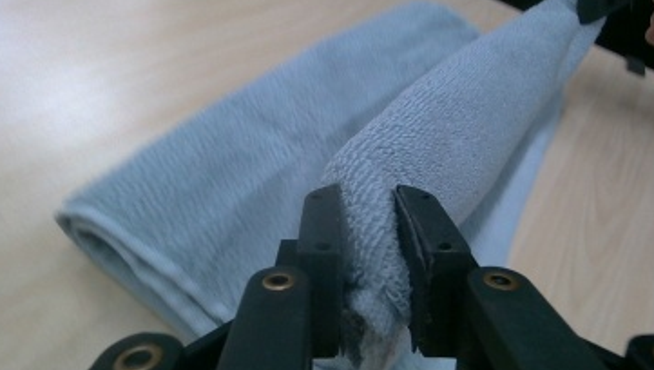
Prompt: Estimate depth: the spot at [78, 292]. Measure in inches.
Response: 6.5 inches

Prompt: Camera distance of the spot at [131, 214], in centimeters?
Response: 15.9 centimeters

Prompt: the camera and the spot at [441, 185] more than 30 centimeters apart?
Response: no

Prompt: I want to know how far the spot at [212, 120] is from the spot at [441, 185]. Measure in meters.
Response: 0.125 meters

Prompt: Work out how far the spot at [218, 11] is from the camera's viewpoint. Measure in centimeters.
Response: 36.1 centimeters

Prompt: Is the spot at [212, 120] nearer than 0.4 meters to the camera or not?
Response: yes

